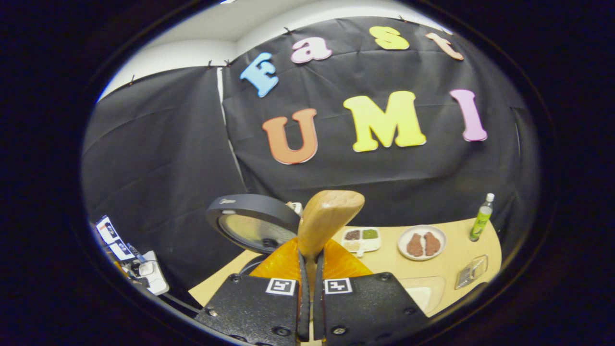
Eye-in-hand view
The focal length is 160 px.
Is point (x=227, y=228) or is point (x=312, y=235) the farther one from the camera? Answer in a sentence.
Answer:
Point (x=227, y=228) sits farther back.
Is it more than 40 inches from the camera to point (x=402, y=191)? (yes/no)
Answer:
no
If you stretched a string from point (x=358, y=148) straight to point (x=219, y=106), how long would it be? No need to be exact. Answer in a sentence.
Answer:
I'd say 33 inches.
